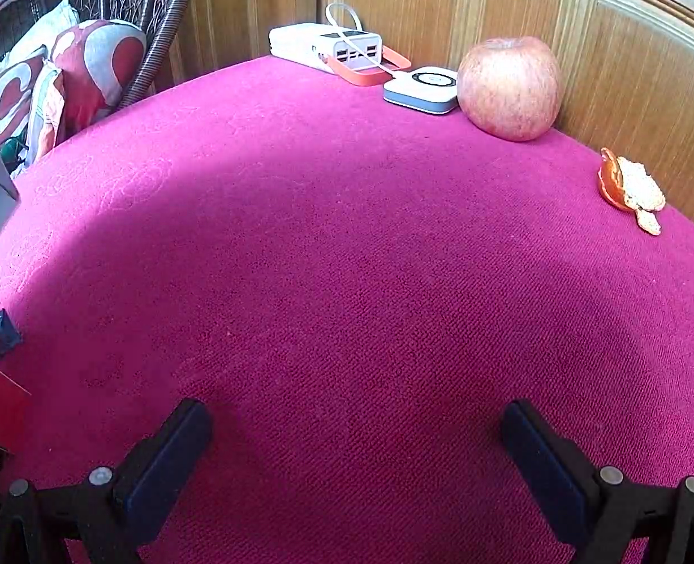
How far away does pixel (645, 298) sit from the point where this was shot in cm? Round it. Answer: Pixel (645, 298) sits 13 centimeters from the camera.
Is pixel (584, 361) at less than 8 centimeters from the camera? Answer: no
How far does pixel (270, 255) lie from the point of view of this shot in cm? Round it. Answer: Measured from the camera, pixel (270, 255) is 15 centimeters away.
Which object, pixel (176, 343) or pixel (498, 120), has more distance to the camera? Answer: Of pixel (176, 343) and pixel (498, 120), the one sitting further away is pixel (498, 120).
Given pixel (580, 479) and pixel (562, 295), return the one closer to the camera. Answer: Weighing pixel (580, 479) against pixel (562, 295) for camera distance, the nearer is pixel (580, 479).
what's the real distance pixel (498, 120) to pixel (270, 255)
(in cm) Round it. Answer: Measured point to point, pixel (498, 120) and pixel (270, 255) are 18 centimeters apart.
